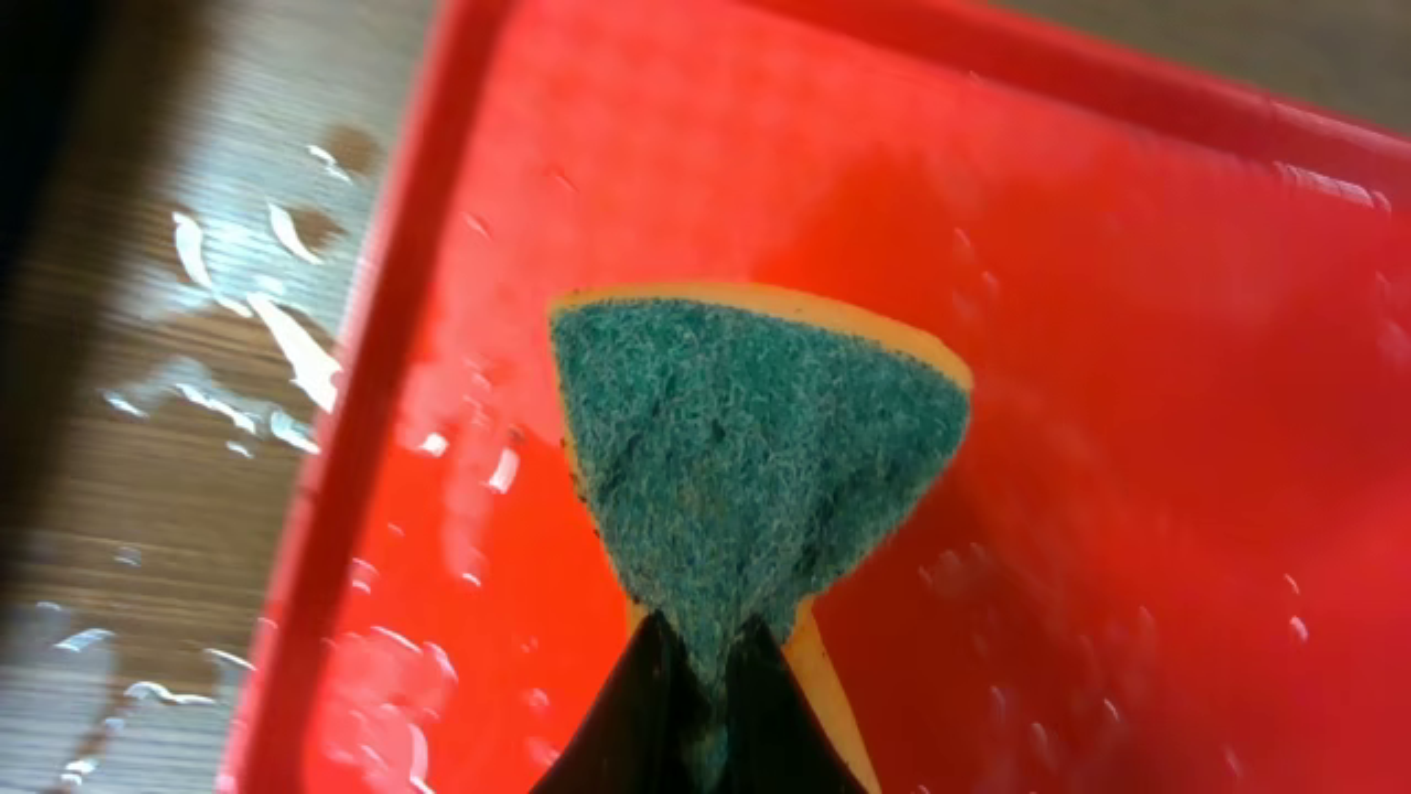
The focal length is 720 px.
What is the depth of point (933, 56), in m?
0.227
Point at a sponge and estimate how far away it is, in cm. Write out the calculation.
Pixel: (766, 409)
Opposite edges: (556, 368), (838, 576)
Apparent span = sqrt((838 - 556)^2 + (576 - 368)^2) = 350 px
Actual span ≈ 4.5 cm
Distance = focal length * actual span / apparent span = 720 * 4.5 / 350 = 9.3 cm
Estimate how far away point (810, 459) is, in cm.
8.8
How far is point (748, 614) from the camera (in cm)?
8.3
